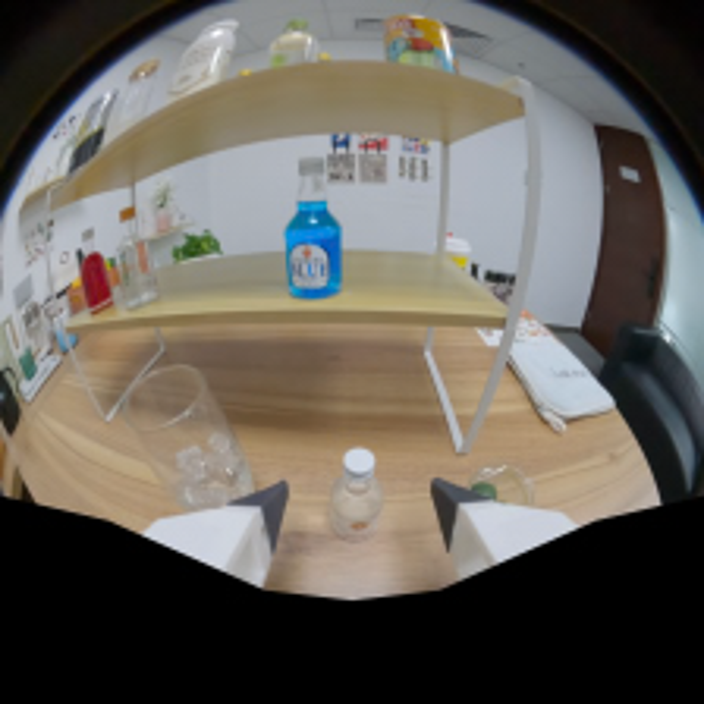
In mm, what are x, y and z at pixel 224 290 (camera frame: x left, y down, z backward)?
(109, -54, -214)

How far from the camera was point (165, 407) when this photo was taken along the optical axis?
0.539ft

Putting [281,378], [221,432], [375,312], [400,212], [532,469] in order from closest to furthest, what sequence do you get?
[221,432] < [375,312] < [532,469] < [281,378] < [400,212]

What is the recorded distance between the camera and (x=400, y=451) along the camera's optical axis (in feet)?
0.89

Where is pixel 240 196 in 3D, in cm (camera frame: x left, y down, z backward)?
(83.0, -117.2, -167.2)

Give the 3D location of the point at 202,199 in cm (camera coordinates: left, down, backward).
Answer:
(111.6, -115.5, -158.1)

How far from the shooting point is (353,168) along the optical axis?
5.184 feet

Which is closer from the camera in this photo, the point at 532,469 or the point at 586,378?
the point at 532,469

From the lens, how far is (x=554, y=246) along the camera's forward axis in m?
1.78

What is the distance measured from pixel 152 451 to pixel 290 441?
0.17m

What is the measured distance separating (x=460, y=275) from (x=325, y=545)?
0.28 metres

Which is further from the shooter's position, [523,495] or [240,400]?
[240,400]

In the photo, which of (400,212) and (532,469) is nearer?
(532,469)

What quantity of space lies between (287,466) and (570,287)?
2875mm

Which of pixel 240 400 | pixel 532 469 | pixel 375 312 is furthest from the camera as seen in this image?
pixel 240 400

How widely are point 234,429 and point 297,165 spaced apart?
192.1cm

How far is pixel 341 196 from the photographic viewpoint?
169.6 cm

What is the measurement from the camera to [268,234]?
72.63 inches

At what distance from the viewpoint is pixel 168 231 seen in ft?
3.67

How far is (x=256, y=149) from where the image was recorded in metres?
1.47

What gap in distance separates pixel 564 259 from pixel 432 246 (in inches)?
53.16

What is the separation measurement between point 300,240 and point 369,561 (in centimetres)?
24.3

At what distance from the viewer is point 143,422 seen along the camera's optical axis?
0.14 m
